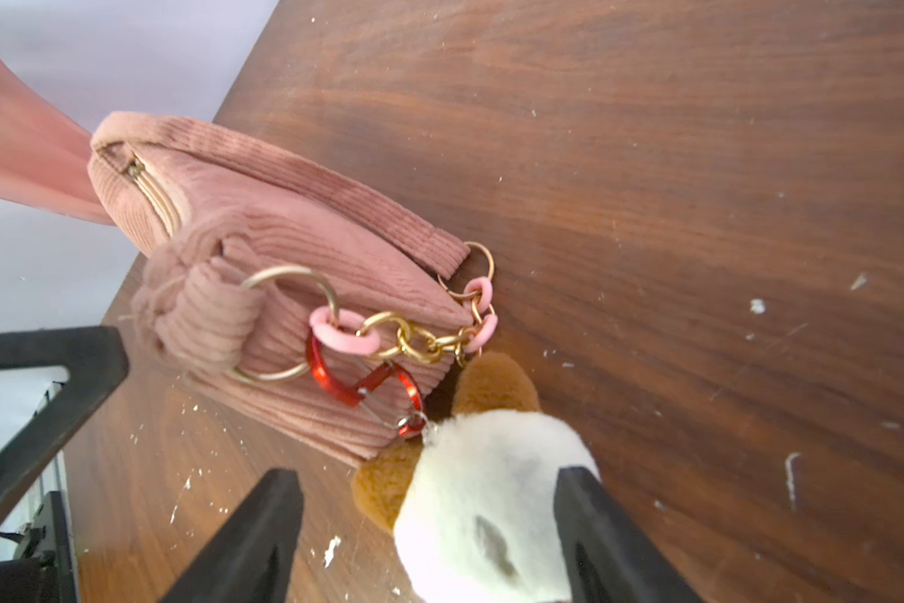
Along the tool's pointing axis, how far past the tip is the pink bead at pixel (480,282)? Answer in a sentence. Counting only the direction the gripper points, the pink bead at pixel (480,282) is ahead of the jaw tips by 4.5 inches.
Along the tool's pointing axis, how far past the tip is the pink corduroy bag at pixel (188,175)? Answer in a sentence. Counting only the direction the gripper points, the pink corduroy bag at pixel (188,175) is ahead of the jaw tips by 4.6 inches.
Estimate the vertical offset, in the gripper frame, from the end-effector axis to the pink corduroy bag at pixel (188,175). Answer in a sentence. In the end effector frame, the vertical misalignment between the approach axis and the pink corduroy bag at pixel (188,175) is 1.5 inches up.
Determine whether the pink corduroy bag at pixel (188,175) is positioned to the right of the gripper in the frame. Answer yes or no. No
